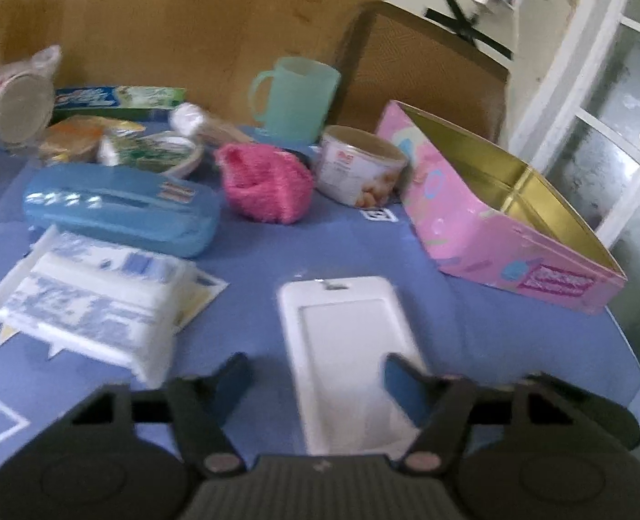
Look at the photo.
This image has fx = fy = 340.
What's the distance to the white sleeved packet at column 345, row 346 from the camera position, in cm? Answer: 17
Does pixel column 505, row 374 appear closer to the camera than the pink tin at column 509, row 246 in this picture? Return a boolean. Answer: true
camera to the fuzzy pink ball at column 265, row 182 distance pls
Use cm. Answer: 22
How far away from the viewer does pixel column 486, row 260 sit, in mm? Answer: 258
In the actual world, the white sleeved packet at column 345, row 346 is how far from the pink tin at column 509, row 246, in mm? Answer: 173
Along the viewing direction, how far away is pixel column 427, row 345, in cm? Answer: 20
